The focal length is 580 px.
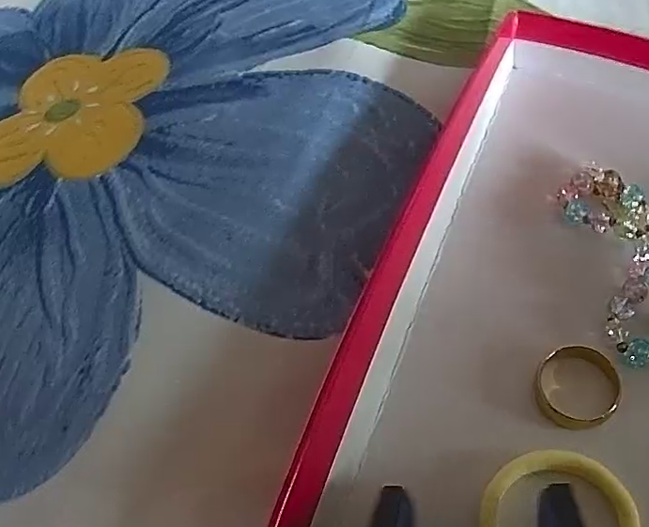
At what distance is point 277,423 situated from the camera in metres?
0.137

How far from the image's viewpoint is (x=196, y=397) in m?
0.142

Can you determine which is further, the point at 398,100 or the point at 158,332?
the point at 398,100

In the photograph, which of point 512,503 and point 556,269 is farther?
point 556,269

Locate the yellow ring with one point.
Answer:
(489,513)

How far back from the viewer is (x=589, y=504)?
0.393ft

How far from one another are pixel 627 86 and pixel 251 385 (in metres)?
0.185

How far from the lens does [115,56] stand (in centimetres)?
22.7

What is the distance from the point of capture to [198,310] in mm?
157

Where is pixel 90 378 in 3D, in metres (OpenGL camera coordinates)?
(-0.064, -0.028, -0.147)

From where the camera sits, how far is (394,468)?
0.431ft

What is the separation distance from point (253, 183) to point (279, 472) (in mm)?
88

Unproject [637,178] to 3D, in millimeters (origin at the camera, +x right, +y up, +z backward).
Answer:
(105, 33, -182)

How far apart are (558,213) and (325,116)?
83 mm

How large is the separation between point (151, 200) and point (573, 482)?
0.478 feet

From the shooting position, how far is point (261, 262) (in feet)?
0.536

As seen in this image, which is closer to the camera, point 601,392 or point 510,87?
point 601,392

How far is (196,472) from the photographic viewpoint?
0.429 ft
